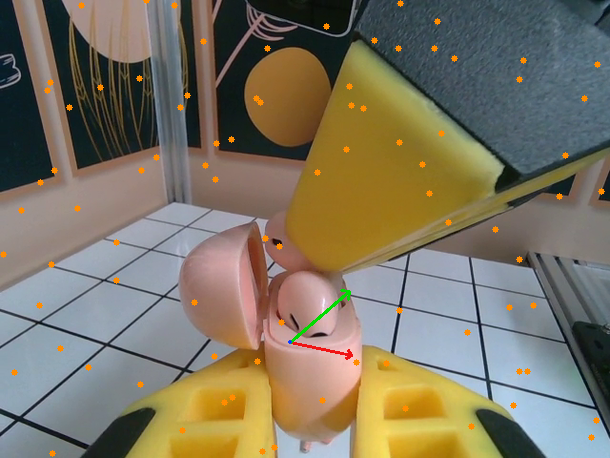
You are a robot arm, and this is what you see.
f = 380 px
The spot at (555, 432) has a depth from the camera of 341 mm.
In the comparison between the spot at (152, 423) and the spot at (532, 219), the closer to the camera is the spot at (152, 423).
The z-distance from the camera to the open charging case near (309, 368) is 74 mm.
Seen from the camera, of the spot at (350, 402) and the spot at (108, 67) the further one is the spot at (108, 67).
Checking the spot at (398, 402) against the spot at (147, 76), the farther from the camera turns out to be the spot at (147, 76).
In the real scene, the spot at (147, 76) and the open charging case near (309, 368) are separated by 796 mm, point to point.
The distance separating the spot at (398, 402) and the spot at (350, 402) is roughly 10 mm.
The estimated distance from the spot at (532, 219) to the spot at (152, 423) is 729 mm.
